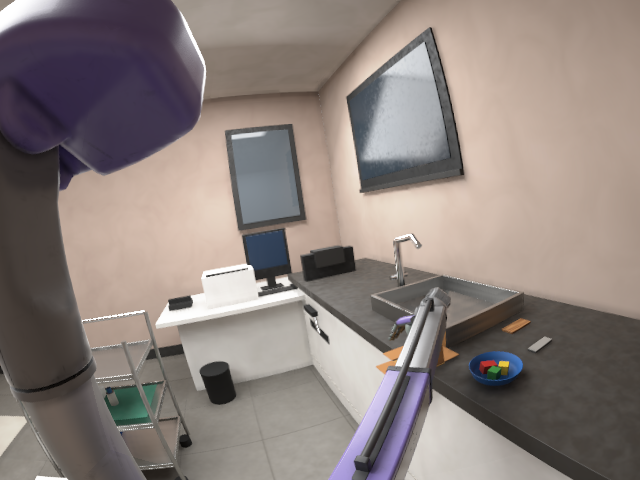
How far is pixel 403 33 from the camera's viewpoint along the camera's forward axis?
6.342 ft

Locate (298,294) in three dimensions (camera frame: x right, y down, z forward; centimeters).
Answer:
(-18.7, 47.3, 266.3)

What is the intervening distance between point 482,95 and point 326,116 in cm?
245.1

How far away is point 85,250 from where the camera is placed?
293.8 cm

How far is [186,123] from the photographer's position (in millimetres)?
149

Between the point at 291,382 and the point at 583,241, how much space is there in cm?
243.8

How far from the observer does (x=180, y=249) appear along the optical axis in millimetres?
3326

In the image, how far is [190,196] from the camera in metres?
3.331

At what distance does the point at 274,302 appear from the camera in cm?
254.5

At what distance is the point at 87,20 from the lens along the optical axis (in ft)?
0.255

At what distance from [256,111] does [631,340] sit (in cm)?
392.4

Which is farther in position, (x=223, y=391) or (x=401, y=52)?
(x=223, y=391)

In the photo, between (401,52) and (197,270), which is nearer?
(401,52)

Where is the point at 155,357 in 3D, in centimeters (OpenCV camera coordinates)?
(-201.4, 143.9, 324.9)

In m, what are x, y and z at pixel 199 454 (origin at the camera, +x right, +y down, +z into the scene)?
(-0.813, 1.447, 1.636)

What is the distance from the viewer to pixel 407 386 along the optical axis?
1.756 ft

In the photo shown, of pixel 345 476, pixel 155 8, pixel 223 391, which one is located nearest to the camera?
pixel 155 8

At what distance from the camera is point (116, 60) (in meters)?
0.096

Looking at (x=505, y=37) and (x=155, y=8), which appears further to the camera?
(x=505, y=37)

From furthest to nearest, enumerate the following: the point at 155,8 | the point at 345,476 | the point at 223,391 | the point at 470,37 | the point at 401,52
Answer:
1. the point at 223,391
2. the point at 401,52
3. the point at 470,37
4. the point at 345,476
5. the point at 155,8

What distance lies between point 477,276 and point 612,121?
1244 millimetres

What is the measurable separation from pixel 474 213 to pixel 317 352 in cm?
171.8

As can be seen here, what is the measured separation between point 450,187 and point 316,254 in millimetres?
1202
